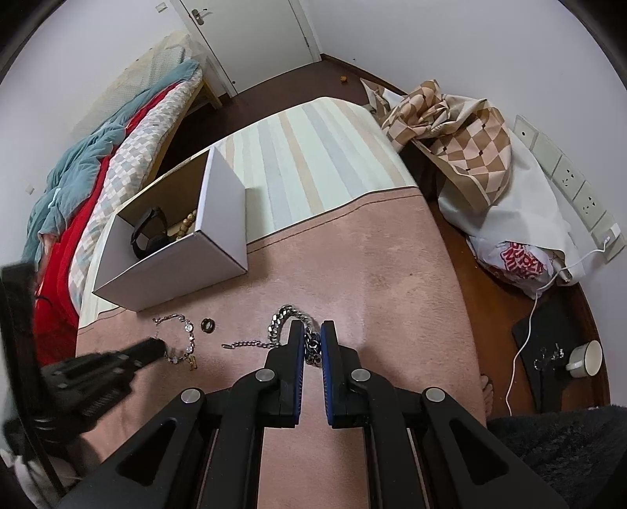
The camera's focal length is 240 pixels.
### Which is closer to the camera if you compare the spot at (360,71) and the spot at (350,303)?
the spot at (350,303)

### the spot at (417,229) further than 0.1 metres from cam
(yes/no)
yes

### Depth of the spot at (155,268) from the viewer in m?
0.177 metres

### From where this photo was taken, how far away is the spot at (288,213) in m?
0.231 metres

